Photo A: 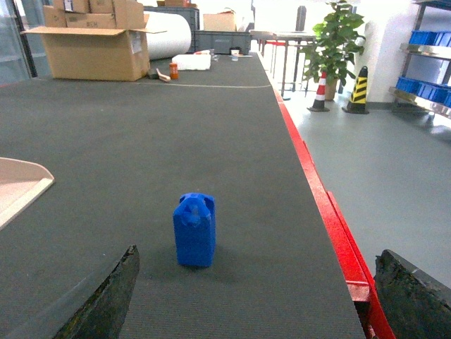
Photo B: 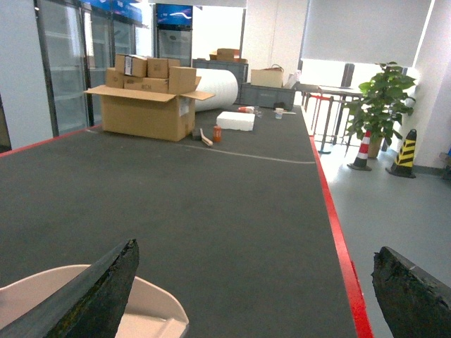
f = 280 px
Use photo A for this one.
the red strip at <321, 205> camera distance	0.501 m
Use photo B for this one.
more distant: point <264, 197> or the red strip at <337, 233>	point <264, 197>
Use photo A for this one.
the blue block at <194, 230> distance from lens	0.337 m
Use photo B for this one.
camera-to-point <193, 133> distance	1.603 m
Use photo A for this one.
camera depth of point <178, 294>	0.329 m
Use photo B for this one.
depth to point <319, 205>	0.958 m
